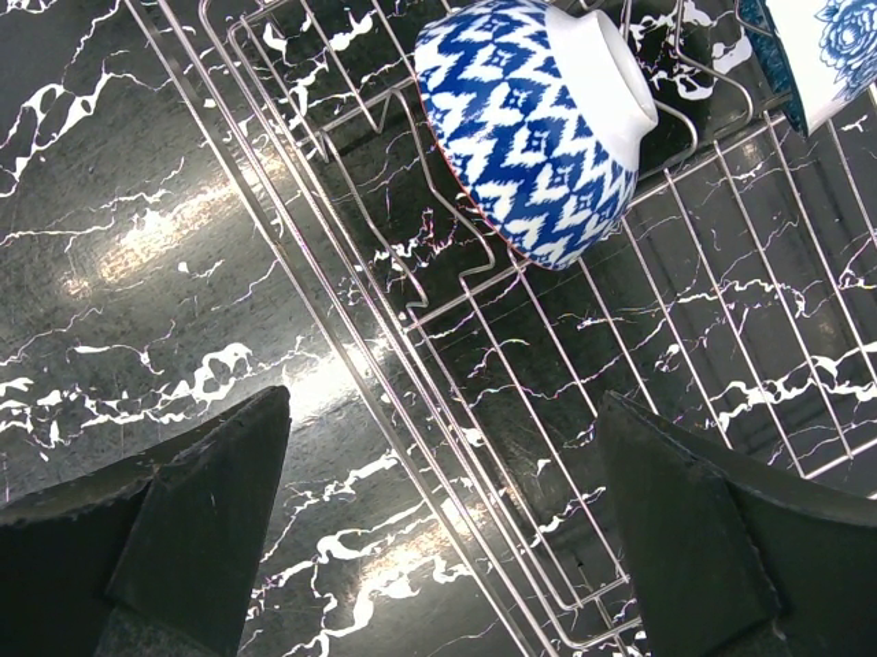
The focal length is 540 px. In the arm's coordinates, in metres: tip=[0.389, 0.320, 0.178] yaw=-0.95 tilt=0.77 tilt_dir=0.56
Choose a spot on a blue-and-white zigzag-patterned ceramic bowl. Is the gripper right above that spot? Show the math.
Blue-and-white zigzag-patterned ceramic bowl: pixel (540, 106)
Spot straight below the gripper: (425, 339)
Error right in the picture ≈ 0.036 m
Error up in the picture ≈ 0.092 m
Picture right, in the arm's axes = (cos(yaw), sin(yaw)) = (cos(-0.95), sin(-0.95)) = (0.582, -0.813)
Picture up, in the arm's axes = (-sin(yaw), cos(yaw)) = (0.813, 0.582)
Move = error right * picture right + error up * picture up = 0.036 * (0.582, -0.813) + 0.092 * (0.813, 0.582) = (0.096, 0.024) m
New position = tip + move = (0.389, 0.320) + (0.096, 0.024) = (0.485, 0.344) m
Length of the move = sqrt(0.096^2 + 0.024^2) = 0.099 m
Lined up (within 0.02 m)? 0.099 >= 0.02, so no
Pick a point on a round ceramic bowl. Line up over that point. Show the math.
Round ceramic bowl: pixel (820, 58)
Spot straight below the gripper: (425, 339)
Error right in the picture ≈ 0.135 m
Error up in the picture ≈ 0.110 m
Picture right, in the arm's axes = (cos(yaw), sin(yaw)) = (cos(-0.95), sin(-0.95)) = (0.582, -0.813)
Picture up, in the arm's axes = (-sin(yaw), cos(yaw)) = (0.813, 0.582)
Move = error right * picture right + error up * picture up = 0.135 * (0.582, -0.813) + 0.110 * (0.813, 0.582) = (0.168, -0.046) m
New position = tip + move = (0.389, 0.320) + (0.168, -0.046) = (0.557, 0.274) m
Length of the move = sqrt(0.168^2 + (-0.046)^2) = 0.174 m
Lined up already (within 0.02 m)? 0.174 >= 0.02, so no
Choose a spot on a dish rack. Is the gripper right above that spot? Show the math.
Dish rack: pixel (562, 605)
Spot straight below the gripper: (425, 339)
Error right in the picture ≈ 0.086 m
Error up in the picture ≈ -0.174 m
Picture right, in the arm's axes = (cos(yaw), sin(yaw)) = (cos(-0.95), sin(-0.95)) = (0.582, -0.813)
Picture up, in the arm's axes = (-sin(yaw), cos(yaw)) = (0.813, 0.582)
Move = error right * picture right + error up * picture up = 0.086 * (0.582, -0.813) + (-0.174) * (0.813, 0.582) = (-0.091, -0.171) m
New position = tip + move = (0.389, 0.320) + (-0.091, -0.171) = (0.298, 0.149) m
Length of the move = sqrt((-0.091)^2 + (-0.171)^2) = 0.194 m
Lined up (within 0.02 m)? 0.194 >= 0.02, so no
